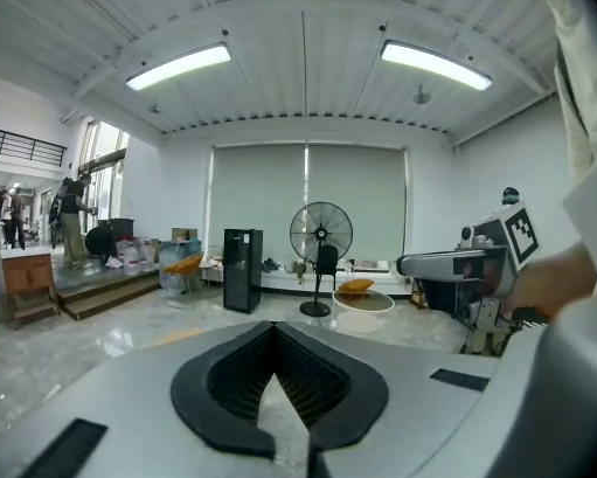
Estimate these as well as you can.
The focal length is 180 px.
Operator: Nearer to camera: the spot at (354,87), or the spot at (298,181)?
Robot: Looks like the spot at (354,87).
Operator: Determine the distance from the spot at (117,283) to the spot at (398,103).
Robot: Around 5.15 m, point to point.
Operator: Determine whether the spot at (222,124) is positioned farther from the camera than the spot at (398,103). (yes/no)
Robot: Yes
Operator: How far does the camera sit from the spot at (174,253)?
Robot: 2.43 m from the camera.
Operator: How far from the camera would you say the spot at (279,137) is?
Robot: Its depth is about 2.74 m.
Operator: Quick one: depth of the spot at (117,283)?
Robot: Close to 1.88 m.
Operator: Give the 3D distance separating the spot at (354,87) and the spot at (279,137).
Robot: That's roughly 1.44 m.
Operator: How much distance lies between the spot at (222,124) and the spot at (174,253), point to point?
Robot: Approximately 2.50 m.
